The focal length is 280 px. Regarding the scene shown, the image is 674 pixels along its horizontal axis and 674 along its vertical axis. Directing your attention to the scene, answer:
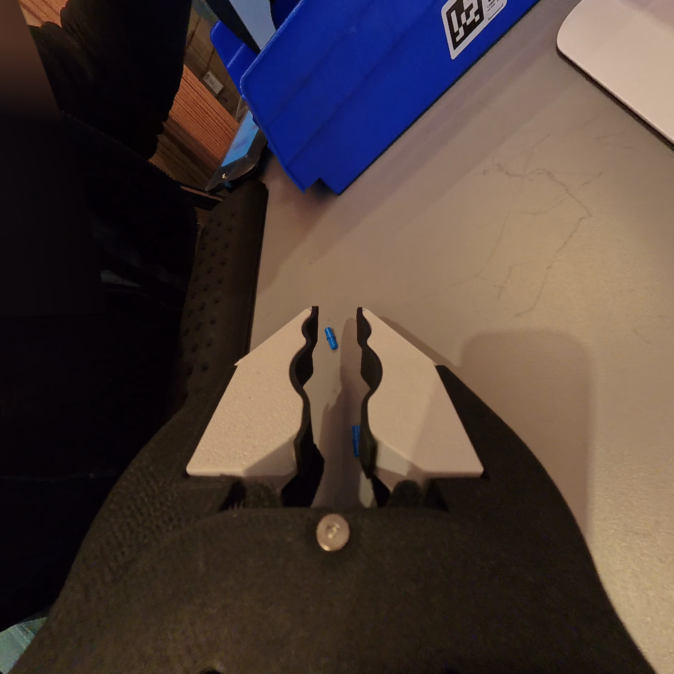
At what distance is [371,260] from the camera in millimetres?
200

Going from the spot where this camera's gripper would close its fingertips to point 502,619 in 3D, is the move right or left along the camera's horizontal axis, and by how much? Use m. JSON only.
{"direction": "right", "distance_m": 0.023}

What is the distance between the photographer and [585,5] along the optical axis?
0.538ft

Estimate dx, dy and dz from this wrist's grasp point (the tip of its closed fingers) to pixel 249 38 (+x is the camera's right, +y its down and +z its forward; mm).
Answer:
(-70, -221, 71)

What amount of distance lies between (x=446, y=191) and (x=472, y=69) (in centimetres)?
10.5

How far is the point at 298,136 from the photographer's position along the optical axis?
0.198 metres

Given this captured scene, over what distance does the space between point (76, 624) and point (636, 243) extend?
19.8 centimetres

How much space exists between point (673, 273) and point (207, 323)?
28.8cm

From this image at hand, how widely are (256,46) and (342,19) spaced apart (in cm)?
11.4

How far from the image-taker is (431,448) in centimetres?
6.8

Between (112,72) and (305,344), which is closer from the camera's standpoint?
(305,344)

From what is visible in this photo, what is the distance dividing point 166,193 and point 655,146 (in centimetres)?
37.9

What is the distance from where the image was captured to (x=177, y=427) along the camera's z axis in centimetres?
7.2

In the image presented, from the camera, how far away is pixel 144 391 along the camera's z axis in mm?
248

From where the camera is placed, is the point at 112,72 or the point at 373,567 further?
the point at 112,72

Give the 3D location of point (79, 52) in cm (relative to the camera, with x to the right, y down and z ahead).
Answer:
(-28.1, -31.0, 30.8)

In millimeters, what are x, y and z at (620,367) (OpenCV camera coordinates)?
(109, 12, 108)

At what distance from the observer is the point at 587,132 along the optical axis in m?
0.144

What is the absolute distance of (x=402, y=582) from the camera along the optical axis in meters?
0.044

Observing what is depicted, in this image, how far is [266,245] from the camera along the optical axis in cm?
28.8

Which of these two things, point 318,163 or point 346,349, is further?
point 318,163

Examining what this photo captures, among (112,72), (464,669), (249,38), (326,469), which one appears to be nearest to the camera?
(464,669)

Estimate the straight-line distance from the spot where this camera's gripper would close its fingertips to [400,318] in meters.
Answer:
0.042

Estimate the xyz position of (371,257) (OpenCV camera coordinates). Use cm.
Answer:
(2.5, -5.6, 20.0)

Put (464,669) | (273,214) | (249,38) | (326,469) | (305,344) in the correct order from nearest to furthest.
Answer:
(464,669) < (305,344) < (326,469) < (249,38) < (273,214)

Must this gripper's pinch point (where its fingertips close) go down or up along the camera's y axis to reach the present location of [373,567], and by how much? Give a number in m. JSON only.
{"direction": "down", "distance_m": 0.052}

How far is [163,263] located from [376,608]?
13.71 inches
